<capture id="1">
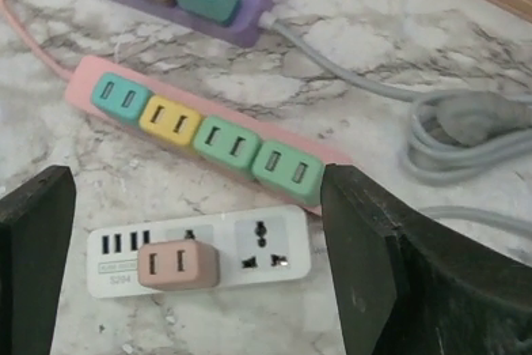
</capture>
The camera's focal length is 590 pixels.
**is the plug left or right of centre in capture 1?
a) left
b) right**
a)

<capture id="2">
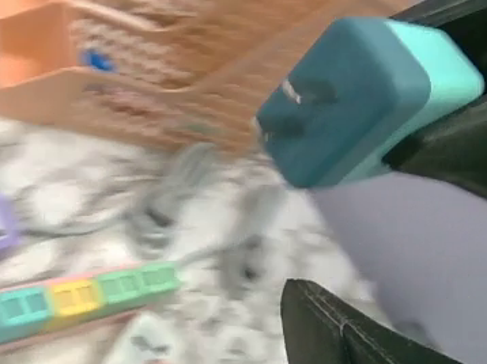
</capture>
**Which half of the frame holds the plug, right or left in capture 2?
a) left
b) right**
b)

